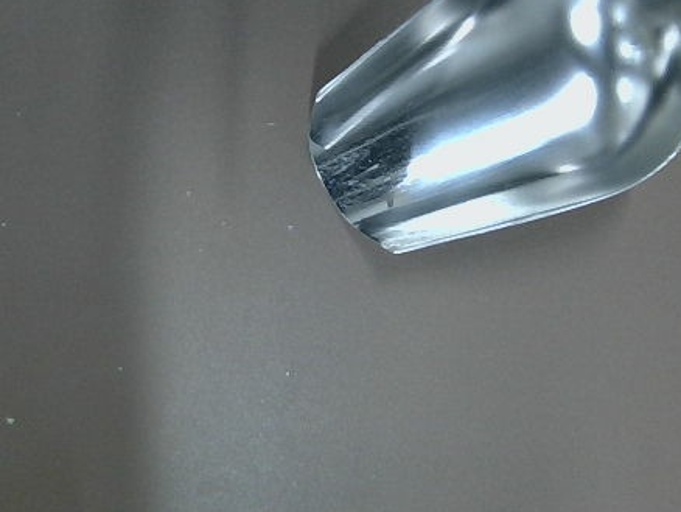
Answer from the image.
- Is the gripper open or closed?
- The gripper's fingers can't be seen in this photo, so I can't tell whether it is open or closed.
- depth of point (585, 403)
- It's roughly 327 mm from the lens.
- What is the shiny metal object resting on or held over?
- A plain grey-brown surface.
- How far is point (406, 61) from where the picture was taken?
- That's 269 mm.
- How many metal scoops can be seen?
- There is one metal scoop.
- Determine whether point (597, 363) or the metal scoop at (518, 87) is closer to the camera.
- The metal scoop at (518, 87), it seems.
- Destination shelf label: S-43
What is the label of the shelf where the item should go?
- The item should go to the shelf labelled S-43.
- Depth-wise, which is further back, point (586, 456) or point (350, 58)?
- That's point (586, 456).
